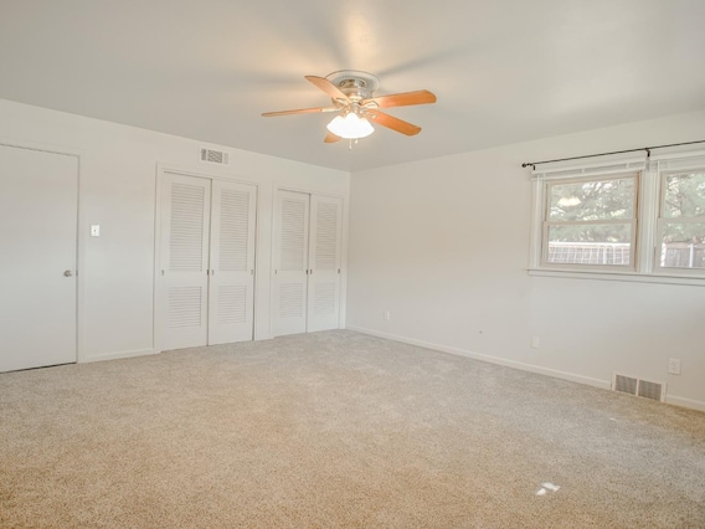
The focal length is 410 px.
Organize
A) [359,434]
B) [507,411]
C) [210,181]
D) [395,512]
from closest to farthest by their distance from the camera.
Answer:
[395,512] < [359,434] < [507,411] < [210,181]

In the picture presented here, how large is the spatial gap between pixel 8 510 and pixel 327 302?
445 centimetres

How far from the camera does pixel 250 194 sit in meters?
5.10

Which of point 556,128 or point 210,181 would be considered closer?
point 556,128

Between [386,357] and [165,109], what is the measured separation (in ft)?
10.9

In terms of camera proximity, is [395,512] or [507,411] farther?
[507,411]

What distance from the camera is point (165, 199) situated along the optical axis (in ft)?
14.6

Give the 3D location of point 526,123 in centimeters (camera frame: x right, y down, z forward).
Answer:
(157, -127, 368)

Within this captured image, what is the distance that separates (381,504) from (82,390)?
262 centimetres

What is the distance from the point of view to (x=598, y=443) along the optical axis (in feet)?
8.56

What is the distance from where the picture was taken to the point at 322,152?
4925 millimetres

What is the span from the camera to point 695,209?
3.36 metres

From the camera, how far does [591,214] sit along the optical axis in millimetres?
3935

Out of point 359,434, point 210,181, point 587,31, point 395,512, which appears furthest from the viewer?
point 210,181

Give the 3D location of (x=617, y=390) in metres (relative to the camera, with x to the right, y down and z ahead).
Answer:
(2.37, 1.13, 3.67)

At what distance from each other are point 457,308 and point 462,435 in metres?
2.33

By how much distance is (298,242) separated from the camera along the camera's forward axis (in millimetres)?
5651

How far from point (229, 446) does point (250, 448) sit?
131 mm

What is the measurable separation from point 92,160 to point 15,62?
130cm

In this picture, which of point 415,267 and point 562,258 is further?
point 415,267

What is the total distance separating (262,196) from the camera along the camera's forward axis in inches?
205

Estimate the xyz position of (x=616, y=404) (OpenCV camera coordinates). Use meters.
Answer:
(2.15, 1.14, 3.35)

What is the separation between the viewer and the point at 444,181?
4963 millimetres
